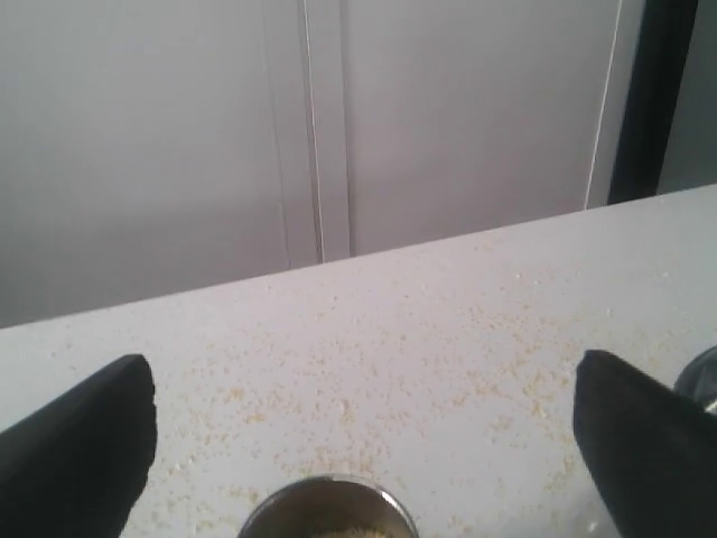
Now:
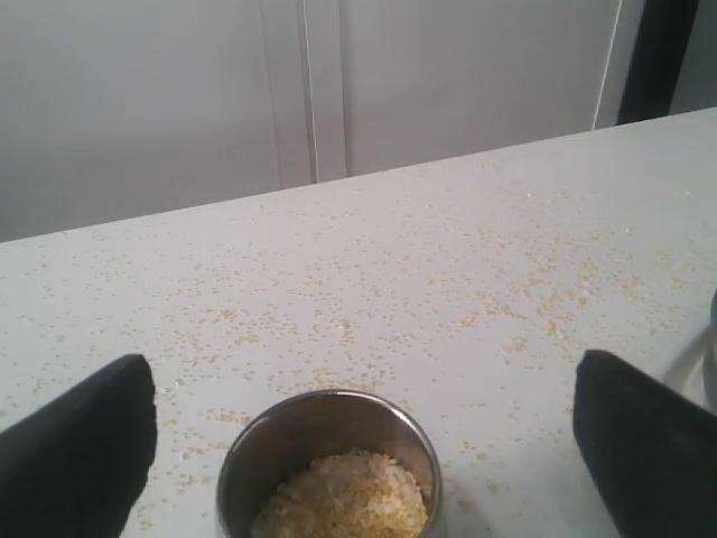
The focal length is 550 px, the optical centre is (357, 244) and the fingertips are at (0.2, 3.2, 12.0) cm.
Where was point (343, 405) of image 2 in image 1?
[339, 489]
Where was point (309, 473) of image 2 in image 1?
out of view
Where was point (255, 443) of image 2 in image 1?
[263, 523]
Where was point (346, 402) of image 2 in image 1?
[342, 488]
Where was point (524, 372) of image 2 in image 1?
[509, 450]
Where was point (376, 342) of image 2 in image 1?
[374, 421]
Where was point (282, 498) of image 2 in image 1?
out of view
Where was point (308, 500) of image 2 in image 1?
out of view
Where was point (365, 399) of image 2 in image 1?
[358, 485]
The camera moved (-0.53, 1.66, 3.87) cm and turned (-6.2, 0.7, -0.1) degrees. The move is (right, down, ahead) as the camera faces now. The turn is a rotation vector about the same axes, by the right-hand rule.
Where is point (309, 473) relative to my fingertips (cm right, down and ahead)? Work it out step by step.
Same point in image 1: out of view, so can't triangulate
Depth ~ 20.1 cm
Right of the camera = (x - centre x) * depth / focal length = (309 - 357) * 20.1 / 550 = -1.8 cm
Down from the camera = (y - centre y) * depth / focal length = (473 - 244) * 20.1 / 550 = 8.4 cm
Offset = (right, down, depth) - fingertips = (-1.8, 8.4, 20.1) - (0.2, 3.2, 12.0) = (-2.0, 5.2, 8.1) cm
Between the fingers? no
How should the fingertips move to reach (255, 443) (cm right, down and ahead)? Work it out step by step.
Same point in image 1: (263, 523)
Lens distortion: small
Without the rotation = (263, 523) rotated by (6.2, -0.7, 0.1) degrees = (260, 452)
Disparity in y = 452 - 443 = 9 px, too small to triangulate
Depth ~ 18.4 cm
Right of the camera = (x - centre x) * depth / focal length = (255 - 357) * 18.4 / 550 = -3.4 cm
Down from the camera = (y - centre y) * depth / focal length = (443 - 244) * 18.4 / 550 = 6.7 cm
Offset = (right, down, depth) - fingertips = (-3.4, 6.7, 18.4) - (0.2, 3.2, 12.0) = (-3.6, 3.5, 6.4) cm
Between the fingers? no
